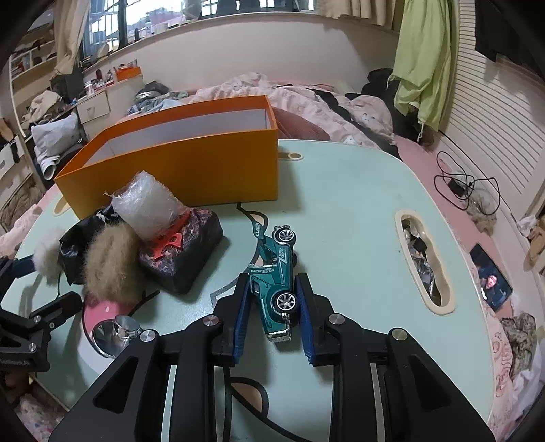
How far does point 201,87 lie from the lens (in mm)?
1155

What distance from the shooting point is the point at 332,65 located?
960 millimetres

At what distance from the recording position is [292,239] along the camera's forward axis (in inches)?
4.64

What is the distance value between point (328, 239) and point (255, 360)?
3.88 inches

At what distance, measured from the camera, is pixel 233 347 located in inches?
2.63

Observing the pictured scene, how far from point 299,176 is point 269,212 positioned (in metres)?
0.062

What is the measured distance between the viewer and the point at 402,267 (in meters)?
0.132

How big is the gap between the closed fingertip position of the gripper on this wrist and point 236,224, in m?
0.060

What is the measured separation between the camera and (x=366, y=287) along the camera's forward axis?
0.124 meters

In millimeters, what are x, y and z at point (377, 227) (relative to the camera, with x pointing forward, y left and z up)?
(160, -89, 0)

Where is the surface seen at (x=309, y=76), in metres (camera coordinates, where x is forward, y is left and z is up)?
(1.046, -0.239, 0.952)

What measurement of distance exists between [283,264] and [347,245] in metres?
0.064

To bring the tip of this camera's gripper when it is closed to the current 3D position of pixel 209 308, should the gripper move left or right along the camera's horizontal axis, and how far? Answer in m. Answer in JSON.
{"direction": "left", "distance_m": 0.038}

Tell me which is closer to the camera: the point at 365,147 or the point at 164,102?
the point at 365,147

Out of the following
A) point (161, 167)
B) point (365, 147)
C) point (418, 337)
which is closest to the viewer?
point (418, 337)

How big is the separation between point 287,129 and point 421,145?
0.826 meters

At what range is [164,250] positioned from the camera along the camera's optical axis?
0.113 metres

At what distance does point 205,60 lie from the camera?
39.18 inches

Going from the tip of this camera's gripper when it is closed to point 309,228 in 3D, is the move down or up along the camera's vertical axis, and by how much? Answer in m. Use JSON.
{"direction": "up", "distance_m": 0.036}

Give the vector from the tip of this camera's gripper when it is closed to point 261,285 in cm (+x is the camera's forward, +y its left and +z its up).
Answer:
(-2.5, 0.6, 0.8)

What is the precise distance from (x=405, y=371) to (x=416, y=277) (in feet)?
0.335

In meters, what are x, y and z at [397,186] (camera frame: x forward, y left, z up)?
(0.200, -0.140, 0.046)

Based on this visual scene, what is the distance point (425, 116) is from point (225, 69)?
1186 millimetres

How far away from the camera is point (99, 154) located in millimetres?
201

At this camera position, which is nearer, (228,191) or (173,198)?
(173,198)

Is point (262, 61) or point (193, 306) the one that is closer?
point (193, 306)

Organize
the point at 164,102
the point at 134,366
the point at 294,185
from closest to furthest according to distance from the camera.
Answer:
the point at 134,366 < the point at 294,185 < the point at 164,102
